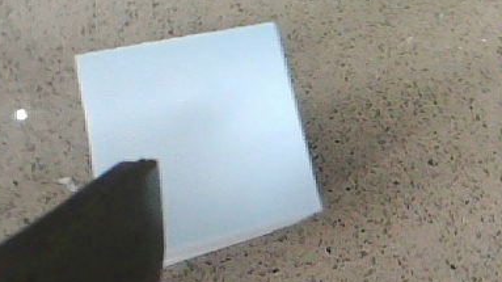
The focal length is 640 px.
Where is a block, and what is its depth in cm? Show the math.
Pixel: (203, 104)
Edges: (170, 40), (222, 247)
Size in the image = √((222 − 170)² + (247 − 40)²) = 213 px
True size ≈ 6.2 cm
Depth = focal length × true size / size in the image = 640 × 6.2 / 213 = 18.6 cm
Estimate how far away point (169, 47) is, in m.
0.192
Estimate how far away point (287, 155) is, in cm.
18.9
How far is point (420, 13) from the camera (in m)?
0.353
